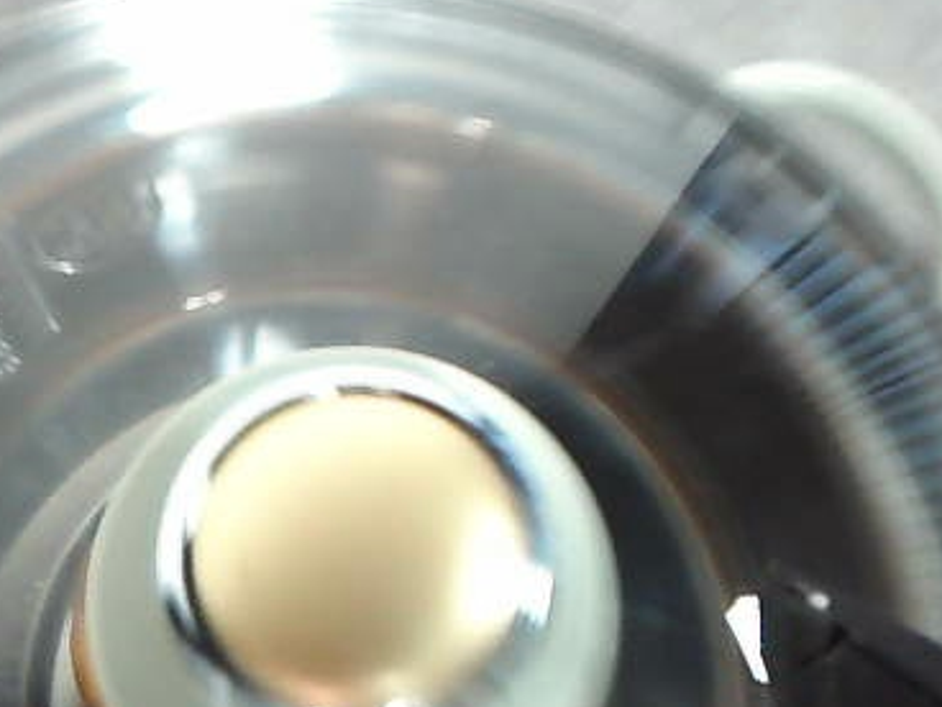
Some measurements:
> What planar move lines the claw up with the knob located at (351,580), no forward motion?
Left: 0.2 cm; up: 0.2 cm
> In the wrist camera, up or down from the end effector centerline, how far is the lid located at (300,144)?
Up: 3.4 cm
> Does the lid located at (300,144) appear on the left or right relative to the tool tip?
Left
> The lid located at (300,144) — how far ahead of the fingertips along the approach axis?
11.7 cm
